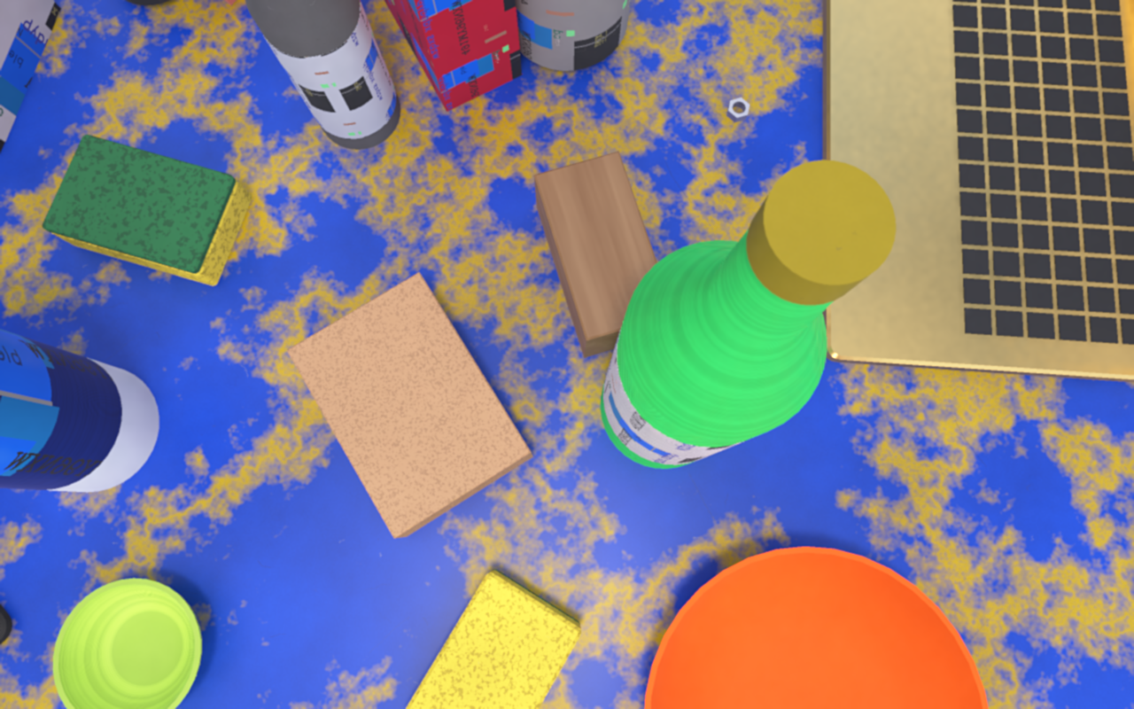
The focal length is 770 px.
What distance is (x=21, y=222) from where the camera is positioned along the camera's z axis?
0.491m

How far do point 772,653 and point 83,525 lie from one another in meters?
0.407

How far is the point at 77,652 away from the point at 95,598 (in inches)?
1.28

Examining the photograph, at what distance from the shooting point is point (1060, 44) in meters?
0.506

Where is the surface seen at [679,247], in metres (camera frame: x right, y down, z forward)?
(0.071, -0.068, 0.489)

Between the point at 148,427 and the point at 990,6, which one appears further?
the point at 990,6

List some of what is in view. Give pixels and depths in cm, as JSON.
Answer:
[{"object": "nut", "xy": [741, 105], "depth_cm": 50.6}, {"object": "laptop", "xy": [989, 182], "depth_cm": 48.7}]

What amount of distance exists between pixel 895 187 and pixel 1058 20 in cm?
16.7

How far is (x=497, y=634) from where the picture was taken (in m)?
0.414

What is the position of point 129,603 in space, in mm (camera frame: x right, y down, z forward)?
(-248, 141, 436)

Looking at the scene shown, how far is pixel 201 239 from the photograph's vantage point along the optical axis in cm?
45.6

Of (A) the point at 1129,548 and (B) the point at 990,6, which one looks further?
(B) the point at 990,6

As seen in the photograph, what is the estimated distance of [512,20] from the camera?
0.454 meters

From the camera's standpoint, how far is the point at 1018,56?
50.4 cm

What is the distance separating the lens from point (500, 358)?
0.474 metres

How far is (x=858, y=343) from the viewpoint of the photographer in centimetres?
46.5

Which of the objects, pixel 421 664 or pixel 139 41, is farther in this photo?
pixel 139 41

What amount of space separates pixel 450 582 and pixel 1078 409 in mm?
393
